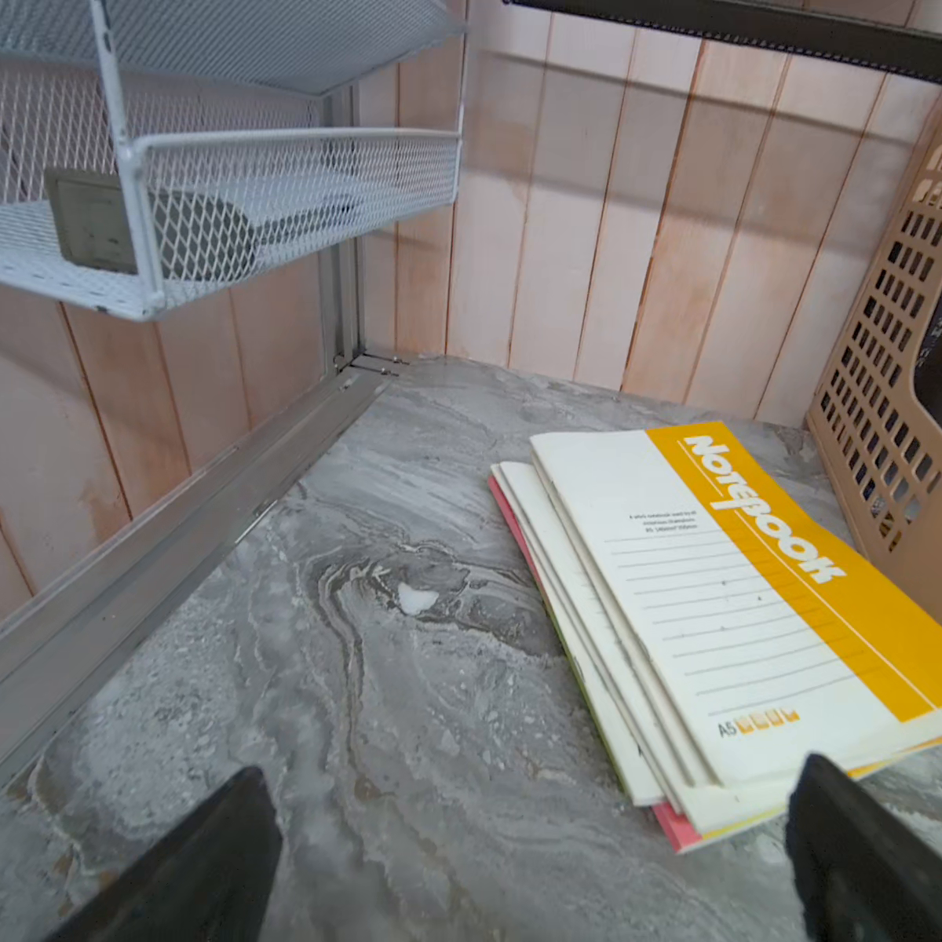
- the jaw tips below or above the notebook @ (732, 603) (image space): below
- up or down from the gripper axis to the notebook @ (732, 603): down
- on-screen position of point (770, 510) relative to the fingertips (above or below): above
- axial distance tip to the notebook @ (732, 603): 124 millimeters
